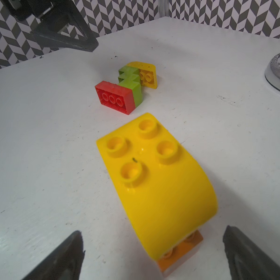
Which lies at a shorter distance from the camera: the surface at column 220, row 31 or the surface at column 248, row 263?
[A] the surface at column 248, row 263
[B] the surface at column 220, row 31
[A]
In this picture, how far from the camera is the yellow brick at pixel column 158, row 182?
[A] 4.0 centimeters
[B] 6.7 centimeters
[B]
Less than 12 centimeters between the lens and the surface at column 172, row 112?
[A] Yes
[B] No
[B]
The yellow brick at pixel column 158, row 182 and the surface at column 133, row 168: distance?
1.4 centimeters
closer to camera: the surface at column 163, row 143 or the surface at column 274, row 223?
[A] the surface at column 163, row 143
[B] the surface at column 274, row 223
[A]
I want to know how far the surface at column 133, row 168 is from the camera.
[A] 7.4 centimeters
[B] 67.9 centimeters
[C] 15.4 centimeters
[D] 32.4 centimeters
[A]
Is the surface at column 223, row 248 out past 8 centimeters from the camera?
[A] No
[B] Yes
[B]
